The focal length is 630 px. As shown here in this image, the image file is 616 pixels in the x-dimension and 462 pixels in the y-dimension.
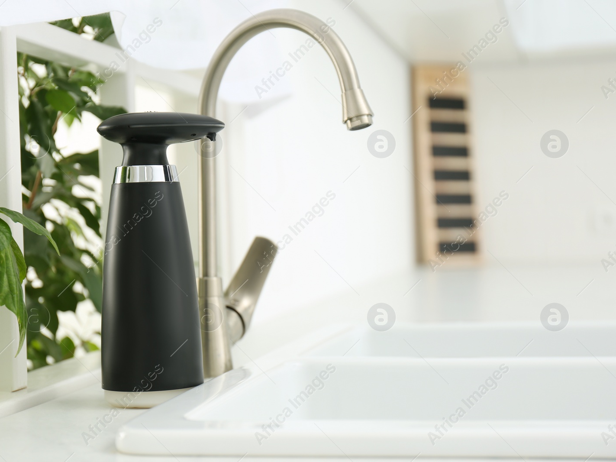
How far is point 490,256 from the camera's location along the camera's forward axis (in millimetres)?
3844

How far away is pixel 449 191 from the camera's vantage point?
12.4ft

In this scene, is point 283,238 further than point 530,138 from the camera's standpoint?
No

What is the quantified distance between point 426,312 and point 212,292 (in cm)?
77

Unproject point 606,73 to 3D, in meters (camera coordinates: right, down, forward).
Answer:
(1.77, -0.93, 3.78)

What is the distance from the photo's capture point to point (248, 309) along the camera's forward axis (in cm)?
74

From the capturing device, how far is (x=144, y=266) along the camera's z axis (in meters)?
0.52

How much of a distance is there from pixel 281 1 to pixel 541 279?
1684 millimetres

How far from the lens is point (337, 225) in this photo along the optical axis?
2.21 meters

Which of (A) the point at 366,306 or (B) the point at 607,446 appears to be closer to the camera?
(B) the point at 607,446

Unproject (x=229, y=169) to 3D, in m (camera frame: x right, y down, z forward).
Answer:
(-0.19, -0.15, 1.49)

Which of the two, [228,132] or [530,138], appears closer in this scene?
[228,132]

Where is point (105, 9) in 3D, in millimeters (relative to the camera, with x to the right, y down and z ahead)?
(-224, -245, 691)

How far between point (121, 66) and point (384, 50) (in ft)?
7.79

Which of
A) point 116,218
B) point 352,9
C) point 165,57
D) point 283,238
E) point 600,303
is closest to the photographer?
point 116,218

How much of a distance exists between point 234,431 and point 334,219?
1.79 m

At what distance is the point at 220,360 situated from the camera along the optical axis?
2.11 ft

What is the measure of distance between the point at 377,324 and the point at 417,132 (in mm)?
2848

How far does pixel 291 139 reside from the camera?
72.3 inches

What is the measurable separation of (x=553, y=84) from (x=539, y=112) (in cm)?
18

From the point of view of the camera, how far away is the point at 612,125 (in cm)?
374

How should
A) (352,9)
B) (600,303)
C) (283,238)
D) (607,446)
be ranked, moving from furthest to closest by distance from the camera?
(352,9) > (283,238) > (600,303) > (607,446)

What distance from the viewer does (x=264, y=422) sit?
43 centimetres
